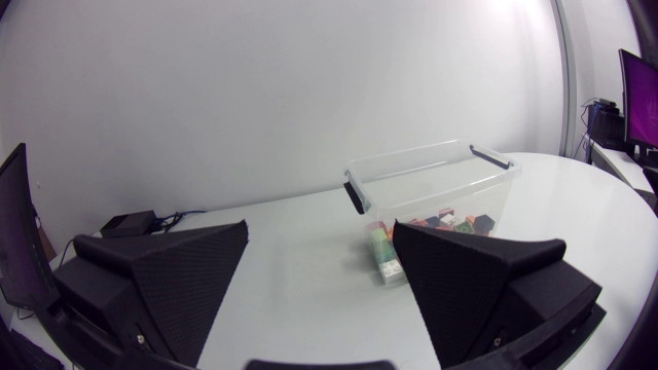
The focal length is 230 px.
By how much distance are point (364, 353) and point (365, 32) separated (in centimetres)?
74.3

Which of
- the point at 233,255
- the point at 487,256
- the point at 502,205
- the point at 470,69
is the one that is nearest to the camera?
the point at 487,256

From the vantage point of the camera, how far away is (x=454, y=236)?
2.55 inches

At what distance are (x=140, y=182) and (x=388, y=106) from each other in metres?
0.894

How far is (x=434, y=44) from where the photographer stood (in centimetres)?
61.9

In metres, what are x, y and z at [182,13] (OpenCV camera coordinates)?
(-0.417, -0.469, 0.504)

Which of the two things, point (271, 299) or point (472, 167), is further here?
point (472, 167)

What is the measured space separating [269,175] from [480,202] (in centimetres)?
57.7

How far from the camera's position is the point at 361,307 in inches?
12.39

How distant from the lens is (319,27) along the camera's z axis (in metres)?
0.577

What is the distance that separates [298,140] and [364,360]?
1.897 ft

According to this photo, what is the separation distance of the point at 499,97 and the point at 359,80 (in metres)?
0.607

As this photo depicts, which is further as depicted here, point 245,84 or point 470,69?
point 470,69

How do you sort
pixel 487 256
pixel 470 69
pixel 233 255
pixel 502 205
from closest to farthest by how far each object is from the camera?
pixel 487 256, pixel 233 255, pixel 502 205, pixel 470 69

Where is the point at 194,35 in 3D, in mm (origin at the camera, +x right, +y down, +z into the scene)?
(-368, -391, 537)

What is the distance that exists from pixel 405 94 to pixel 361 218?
40.6 centimetres

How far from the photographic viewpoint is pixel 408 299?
1.010ft

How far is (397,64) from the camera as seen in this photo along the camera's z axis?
634mm

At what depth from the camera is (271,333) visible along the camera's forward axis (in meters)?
0.288

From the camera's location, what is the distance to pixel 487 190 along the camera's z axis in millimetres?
282

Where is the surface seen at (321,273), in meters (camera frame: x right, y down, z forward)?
(0.004, 0.199, 0.404)

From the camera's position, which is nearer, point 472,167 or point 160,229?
point 472,167

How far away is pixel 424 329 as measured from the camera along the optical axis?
0.248 m
